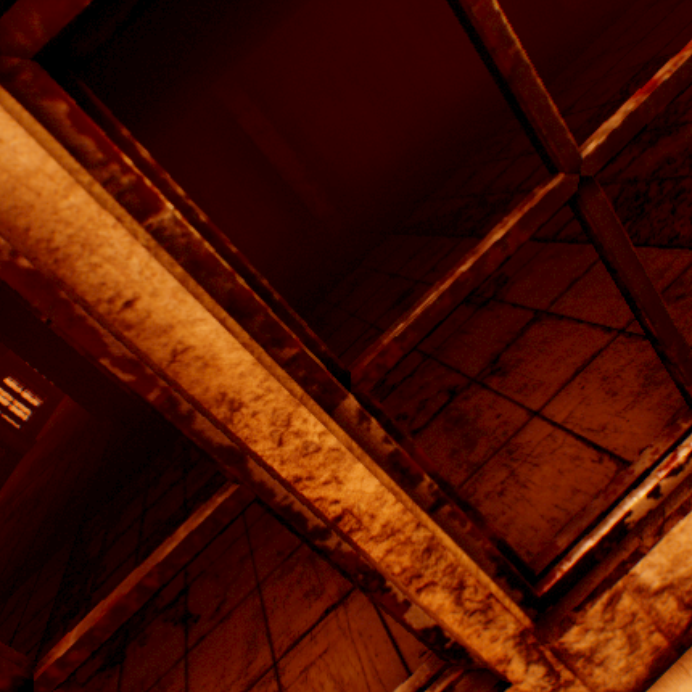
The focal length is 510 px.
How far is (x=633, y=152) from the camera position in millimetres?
3690

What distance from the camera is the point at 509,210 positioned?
436 cm

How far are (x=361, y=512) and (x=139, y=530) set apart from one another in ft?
14.2

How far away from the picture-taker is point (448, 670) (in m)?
1.22

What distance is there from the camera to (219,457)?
915 millimetres

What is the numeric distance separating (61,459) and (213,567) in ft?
27.1

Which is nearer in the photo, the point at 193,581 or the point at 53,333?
the point at 193,581

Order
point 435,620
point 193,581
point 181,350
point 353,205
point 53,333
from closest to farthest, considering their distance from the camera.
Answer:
point 181,350 < point 435,620 < point 193,581 < point 53,333 < point 353,205

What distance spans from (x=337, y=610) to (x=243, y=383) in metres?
1.87

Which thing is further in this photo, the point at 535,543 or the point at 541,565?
the point at 535,543

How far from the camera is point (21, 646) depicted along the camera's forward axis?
441cm

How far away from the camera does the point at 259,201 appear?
8.04 m

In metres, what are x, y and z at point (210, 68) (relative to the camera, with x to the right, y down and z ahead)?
(-1.57, -3.15, 5.93)

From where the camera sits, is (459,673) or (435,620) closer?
(435,620)

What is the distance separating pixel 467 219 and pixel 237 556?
3.48 metres

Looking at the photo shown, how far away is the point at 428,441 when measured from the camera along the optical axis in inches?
110

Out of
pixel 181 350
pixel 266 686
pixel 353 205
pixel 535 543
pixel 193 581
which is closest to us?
pixel 181 350

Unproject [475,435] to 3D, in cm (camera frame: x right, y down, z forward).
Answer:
(64, 45, 258)

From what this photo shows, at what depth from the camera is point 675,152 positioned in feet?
10.9

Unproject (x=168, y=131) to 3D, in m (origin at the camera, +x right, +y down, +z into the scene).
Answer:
(-2.49, -2.97, 7.17)

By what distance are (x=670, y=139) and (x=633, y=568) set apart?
3.26 m

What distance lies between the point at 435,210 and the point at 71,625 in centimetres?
520

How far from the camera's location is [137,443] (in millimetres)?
6904
